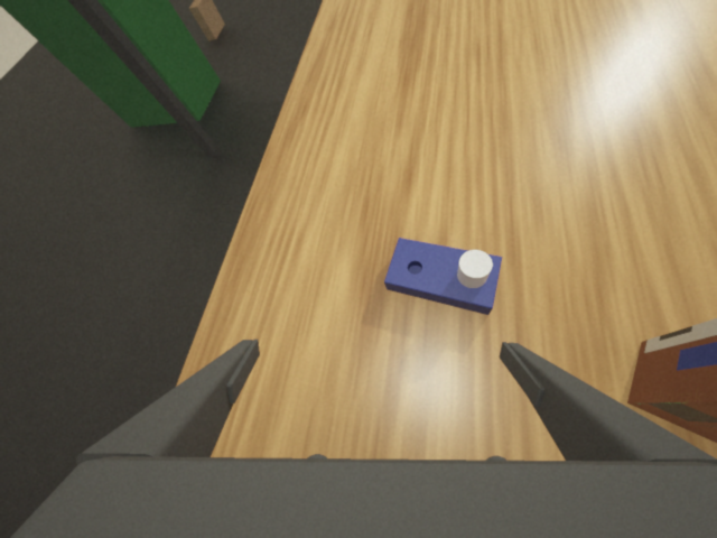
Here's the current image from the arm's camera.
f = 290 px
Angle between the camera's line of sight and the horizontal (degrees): 62
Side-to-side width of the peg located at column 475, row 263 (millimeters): 16
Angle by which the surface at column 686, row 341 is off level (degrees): 90
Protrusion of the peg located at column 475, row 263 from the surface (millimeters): 15
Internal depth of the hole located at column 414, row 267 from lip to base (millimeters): 6
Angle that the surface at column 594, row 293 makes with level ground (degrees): 0
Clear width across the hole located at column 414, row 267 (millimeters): 9
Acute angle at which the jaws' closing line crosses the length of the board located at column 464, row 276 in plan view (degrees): 19
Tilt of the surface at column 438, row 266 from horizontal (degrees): 0
